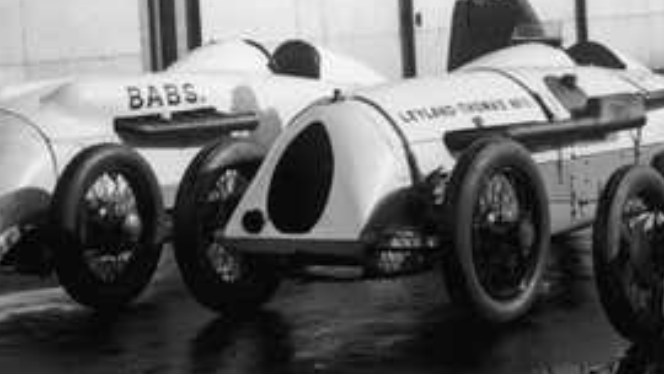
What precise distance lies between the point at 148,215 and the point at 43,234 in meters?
0.56

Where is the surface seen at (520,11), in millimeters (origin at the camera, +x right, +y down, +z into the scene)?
(1213, -1134, 13473)

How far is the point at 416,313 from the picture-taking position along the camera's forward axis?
1053cm

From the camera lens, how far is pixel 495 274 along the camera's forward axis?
1003cm

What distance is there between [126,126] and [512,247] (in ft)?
8.83

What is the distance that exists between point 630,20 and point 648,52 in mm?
774

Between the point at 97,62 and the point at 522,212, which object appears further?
the point at 97,62

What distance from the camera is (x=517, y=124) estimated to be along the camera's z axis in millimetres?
11069

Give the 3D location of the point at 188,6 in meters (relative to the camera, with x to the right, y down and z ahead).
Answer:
(-1.73, -2.17, 25.30)

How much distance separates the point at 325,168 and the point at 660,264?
1.80m

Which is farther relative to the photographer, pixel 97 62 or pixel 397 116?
pixel 97 62

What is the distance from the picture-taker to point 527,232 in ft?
33.2

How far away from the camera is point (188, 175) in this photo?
35.3 ft

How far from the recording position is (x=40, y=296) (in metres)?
12.0

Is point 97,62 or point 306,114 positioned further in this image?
point 97,62

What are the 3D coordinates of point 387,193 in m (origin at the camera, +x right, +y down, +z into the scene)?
(0.26, 0.03, 10.02)

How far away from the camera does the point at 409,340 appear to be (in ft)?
31.8

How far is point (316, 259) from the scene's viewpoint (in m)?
10.1

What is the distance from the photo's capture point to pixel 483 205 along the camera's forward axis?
996 cm

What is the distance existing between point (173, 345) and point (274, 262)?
0.63 meters

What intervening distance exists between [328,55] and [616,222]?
4.49 meters
